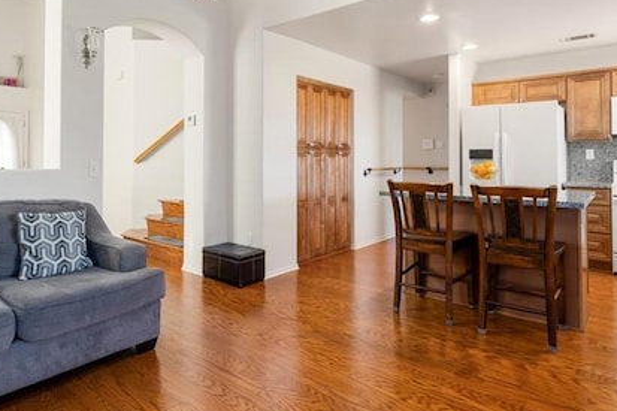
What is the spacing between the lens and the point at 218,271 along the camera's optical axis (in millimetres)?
4089

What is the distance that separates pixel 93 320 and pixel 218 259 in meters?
1.89

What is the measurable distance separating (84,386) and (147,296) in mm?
542

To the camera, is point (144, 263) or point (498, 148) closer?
point (144, 263)

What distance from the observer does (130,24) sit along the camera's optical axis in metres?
3.41

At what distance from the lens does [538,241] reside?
9.66 ft

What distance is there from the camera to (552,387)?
242 cm

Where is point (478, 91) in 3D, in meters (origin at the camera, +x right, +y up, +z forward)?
(2.18, 1.50, 5.63)

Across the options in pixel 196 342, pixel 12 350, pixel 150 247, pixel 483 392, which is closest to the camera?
pixel 12 350

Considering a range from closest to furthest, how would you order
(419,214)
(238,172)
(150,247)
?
(419,214)
(238,172)
(150,247)

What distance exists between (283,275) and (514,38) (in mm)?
3518

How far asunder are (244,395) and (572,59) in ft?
17.3

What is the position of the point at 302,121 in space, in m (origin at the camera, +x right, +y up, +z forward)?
(-0.09, 0.98, 4.79)

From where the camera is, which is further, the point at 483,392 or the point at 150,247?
the point at 150,247

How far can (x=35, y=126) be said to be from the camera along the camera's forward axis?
6249 millimetres

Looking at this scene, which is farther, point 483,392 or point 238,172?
point 238,172

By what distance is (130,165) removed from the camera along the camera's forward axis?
6045 millimetres

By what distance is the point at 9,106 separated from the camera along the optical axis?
19.8ft

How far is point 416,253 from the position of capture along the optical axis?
3758 millimetres

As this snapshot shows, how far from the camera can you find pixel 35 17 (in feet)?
19.4

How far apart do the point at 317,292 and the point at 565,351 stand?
1.83 m

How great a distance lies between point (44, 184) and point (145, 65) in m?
3.71

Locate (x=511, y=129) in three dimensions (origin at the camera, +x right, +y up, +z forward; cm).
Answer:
(228, 89, 501)
